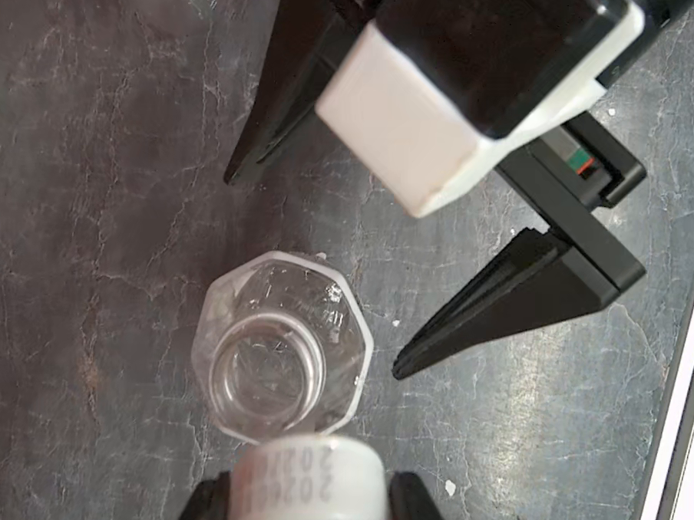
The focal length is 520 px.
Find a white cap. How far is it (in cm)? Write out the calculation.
Location: (311, 505)
Endpoints: (230, 515), (390, 515)
Size in the image = 390 - 230 = 160 px
Physical size: about 2.5 cm
Depth = focal length * physical size / size in the image = 520 * 2.5 / 160 = 8.1 cm
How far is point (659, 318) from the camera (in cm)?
33.7
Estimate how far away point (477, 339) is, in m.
0.18
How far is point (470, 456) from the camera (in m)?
0.33
